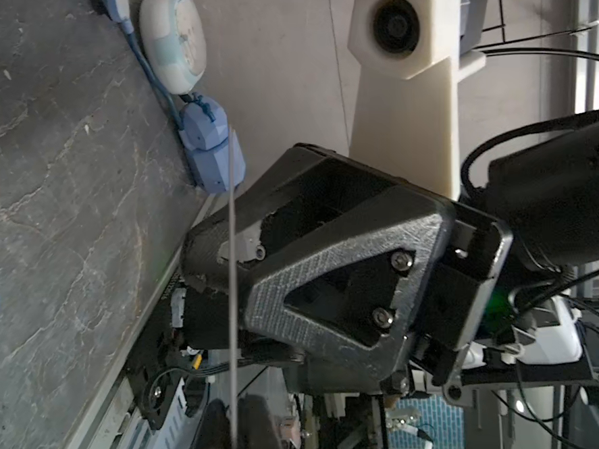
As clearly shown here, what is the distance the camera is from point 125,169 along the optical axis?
372mm

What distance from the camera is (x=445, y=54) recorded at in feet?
0.543

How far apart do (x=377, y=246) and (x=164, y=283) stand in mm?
318

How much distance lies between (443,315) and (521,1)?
1.746 feet

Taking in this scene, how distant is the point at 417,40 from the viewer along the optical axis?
166 mm

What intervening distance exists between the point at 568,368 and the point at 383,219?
0.400 metres

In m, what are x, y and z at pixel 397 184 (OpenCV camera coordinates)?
(0.037, -0.016, 0.183)

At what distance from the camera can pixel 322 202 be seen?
7.97 inches

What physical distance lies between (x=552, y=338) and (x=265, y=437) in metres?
0.416

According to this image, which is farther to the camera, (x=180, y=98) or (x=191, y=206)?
(x=191, y=206)

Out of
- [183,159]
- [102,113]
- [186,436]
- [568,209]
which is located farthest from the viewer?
[183,159]

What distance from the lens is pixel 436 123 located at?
18.3 centimetres

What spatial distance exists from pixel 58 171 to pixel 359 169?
0.209m

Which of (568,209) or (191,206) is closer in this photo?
(568,209)

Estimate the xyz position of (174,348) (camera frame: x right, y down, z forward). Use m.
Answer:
(-0.113, 0.102, 0.407)

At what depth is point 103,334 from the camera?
33.0 cm

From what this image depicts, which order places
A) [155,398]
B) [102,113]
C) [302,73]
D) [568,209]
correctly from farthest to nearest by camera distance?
1. [302,73]
2. [155,398]
3. [102,113]
4. [568,209]

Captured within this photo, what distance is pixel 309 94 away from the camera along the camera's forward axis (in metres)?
0.653

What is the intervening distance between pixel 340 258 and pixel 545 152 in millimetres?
143

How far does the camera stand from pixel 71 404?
0.290 meters

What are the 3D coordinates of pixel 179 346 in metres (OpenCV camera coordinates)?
(-0.112, 0.102, 0.418)

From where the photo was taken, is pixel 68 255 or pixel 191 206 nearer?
pixel 68 255

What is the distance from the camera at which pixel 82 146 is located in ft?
1.029
